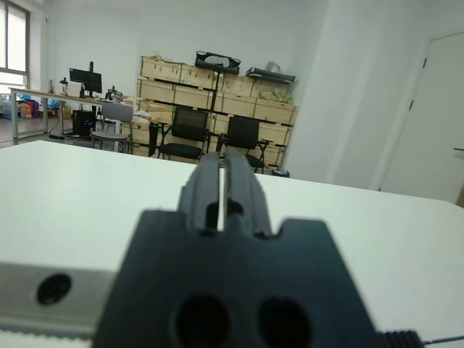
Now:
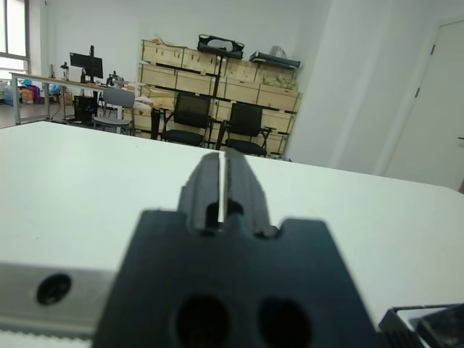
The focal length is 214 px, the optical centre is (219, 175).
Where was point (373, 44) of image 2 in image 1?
[366, 59]
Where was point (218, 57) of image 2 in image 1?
[215, 73]
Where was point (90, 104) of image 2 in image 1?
[88, 118]
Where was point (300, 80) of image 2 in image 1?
[295, 94]
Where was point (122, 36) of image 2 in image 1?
[122, 53]
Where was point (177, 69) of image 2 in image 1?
[175, 85]
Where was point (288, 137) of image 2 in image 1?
[286, 149]
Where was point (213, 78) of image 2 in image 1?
[210, 93]
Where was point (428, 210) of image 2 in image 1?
[428, 227]
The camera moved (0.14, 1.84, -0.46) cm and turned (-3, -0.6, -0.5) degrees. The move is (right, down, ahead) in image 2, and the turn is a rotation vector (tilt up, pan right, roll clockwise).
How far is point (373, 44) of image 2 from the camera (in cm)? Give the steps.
Same point in image 1: (366, 59)
Lens distortion: small
Without the rotation = (366, 59) rotated by (3, 0.6, 0.5) degrees = (375, 44)
Parallax in x = 375 - 373 = 2 px, too small to triangulate
Depth ~ 247.7 cm
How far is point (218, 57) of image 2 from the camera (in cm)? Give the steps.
Same point in image 1: (215, 73)
Lens distortion: small
Without the rotation = (215, 73) rotated by (3, 0.6, 0.5) degrees = (218, 59)
Parallax in y = 59 - 57 = 2 px, too small to triangulate
Depth ~ 258.2 cm
